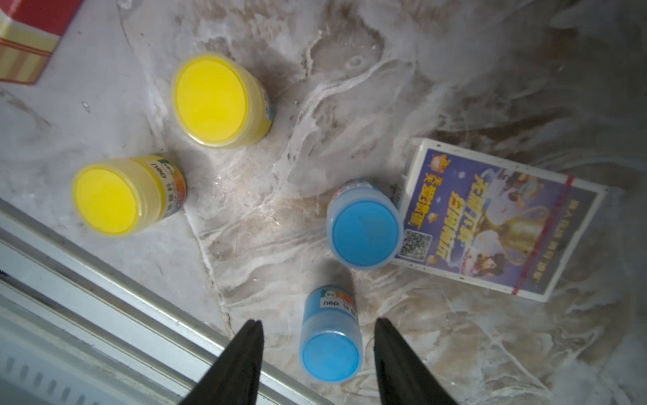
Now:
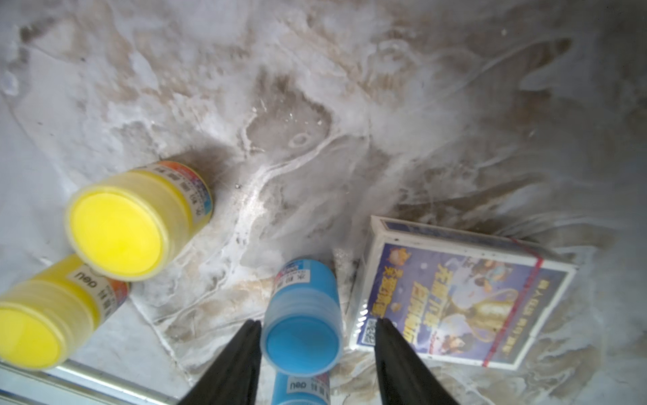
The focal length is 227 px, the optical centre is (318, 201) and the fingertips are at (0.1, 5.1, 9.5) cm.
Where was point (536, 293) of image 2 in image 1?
[567, 214]
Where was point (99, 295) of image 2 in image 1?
[167, 186]
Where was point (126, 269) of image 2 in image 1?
[210, 136]
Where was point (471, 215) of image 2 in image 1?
[503, 146]
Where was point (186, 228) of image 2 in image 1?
[259, 117]
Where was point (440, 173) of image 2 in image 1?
[476, 102]
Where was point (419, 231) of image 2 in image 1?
[457, 147]
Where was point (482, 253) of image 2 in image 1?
[516, 165]
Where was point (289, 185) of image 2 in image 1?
[341, 105]
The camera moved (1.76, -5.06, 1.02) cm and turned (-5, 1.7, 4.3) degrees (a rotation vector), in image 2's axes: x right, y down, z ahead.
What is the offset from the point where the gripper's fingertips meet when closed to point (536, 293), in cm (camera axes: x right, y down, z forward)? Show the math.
Match in image 1: (567, 214)
Lens distortion: small
Corrected for the turn = (567, 214) rotated by (5, -1.7, -4.3) degrees = (553, 176)
Disparity in y = 176 - 293 = -117 px
Pixels from centre = 176 - 201 = -25 px
Depth = (focal length · move down - pixels from centre · move ahead) / disparity = (227 · (-5.06) - (-25) · 1.02) / (-117) = (-1148.62 - (-25.5)) / (-117) = -1123.12 / (-117) = 9.6 cm
Right of the camera ≈ 9.2 cm
Down from the camera ≈ 3.6 cm
From the fingertips = (right, down, depth) - fingertips = (9.2, 3.6, 9.6) - (0.1, 5.1, 9.5) = (9.1, -1.5, 0.1) cm
Between the fingers? no
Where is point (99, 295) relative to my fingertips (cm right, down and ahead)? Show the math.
Match in image 1: (167, 186)
Lens distortion: small
Corrected for the turn = (167, 186) rotated by (5, -1.7, -4.3) degrees = (154, 177)
Disparity in y = 177 - 295 = -118 px
Pixels from centre = 177 - 201 = -24 px
Depth = (focal length · move down - pixels from centre · move ahead) / disparity = (227 · (-5.06) - (-24) · 1.02) / (-118) = (-1148.62 - (-24.48)) / (-118) = -1124.14 / (-118) = 9.5 cm
Right of the camera ≈ -9.2 cm
Down from the camera ≈ 3.7 cm
From the fingertips = (right, down, depth) - fingertips = (-9.2, 3.7, 9.5) - (0.1, 5.1, 9.5) = (-9.3, -1.4, 0.0) cm
Between the fingers? no
